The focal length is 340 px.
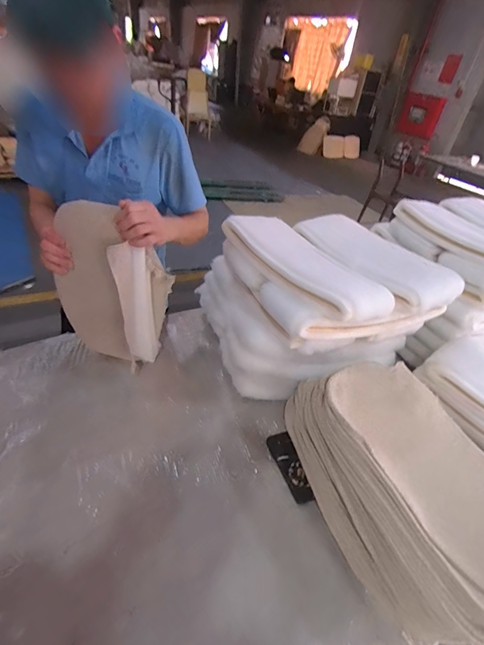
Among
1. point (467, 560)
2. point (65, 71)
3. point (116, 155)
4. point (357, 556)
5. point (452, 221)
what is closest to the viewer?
point (467, 560)

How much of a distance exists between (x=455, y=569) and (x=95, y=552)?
0.584 meters

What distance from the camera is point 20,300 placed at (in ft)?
7.194

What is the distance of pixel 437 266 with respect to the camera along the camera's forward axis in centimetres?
86.0

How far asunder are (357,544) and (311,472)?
14.8cm

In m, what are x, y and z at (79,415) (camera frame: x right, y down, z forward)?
(-0.390, 0.224, 0.816)

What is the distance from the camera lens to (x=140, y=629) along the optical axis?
53.7 cm

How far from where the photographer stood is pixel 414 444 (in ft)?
2.222

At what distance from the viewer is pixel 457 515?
579 mm

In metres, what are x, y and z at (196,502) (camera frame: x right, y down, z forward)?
(-0.093, 0.372, 0.700)

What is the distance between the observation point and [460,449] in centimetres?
69.0

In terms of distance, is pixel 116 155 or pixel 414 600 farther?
pixel 116 155

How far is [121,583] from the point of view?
573 mm

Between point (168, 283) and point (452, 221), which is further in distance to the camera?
point (452, 221)

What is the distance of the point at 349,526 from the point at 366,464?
13.1 cm

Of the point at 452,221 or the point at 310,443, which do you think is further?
the point at 452,221

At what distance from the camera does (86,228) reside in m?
0.715

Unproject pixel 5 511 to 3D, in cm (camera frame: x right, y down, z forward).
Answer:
(-44.1, 35.2, 63.3)

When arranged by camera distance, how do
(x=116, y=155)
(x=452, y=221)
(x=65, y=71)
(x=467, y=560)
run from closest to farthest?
(x=467, y=560) → (x=65, y=71) → (x=116, y=155) → (x=452, y=221)

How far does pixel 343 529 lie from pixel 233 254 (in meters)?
0.673

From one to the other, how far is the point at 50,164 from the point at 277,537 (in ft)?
3.303

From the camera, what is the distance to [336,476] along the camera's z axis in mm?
650

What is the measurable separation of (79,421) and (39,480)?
151mm
